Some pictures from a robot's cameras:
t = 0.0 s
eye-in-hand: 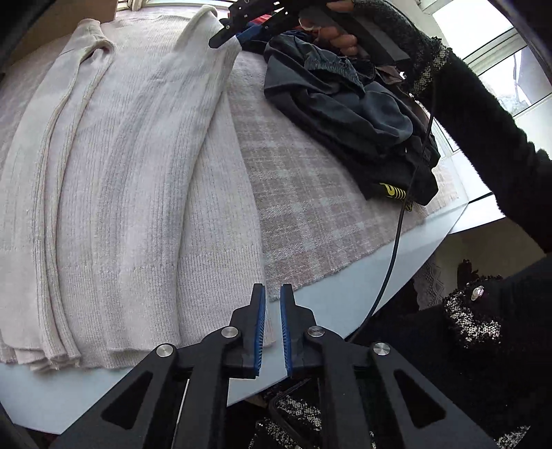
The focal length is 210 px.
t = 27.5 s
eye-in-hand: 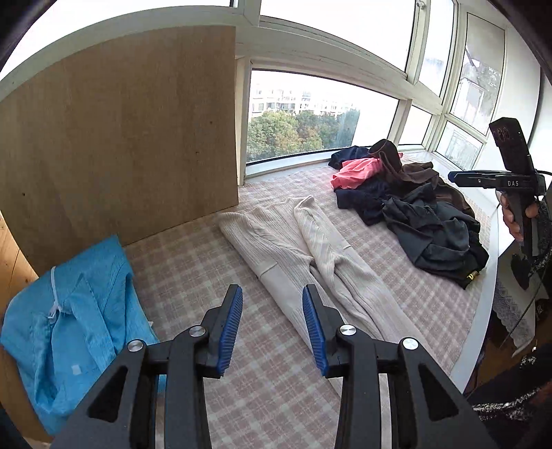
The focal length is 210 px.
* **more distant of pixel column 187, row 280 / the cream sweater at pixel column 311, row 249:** the cream sweater at pixel column 311, row 249
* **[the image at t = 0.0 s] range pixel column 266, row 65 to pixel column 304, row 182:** 0.221 m
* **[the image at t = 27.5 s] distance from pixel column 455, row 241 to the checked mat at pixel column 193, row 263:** 0.611 m
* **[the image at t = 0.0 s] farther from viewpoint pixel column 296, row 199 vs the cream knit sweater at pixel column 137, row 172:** pixel column 296, row 199
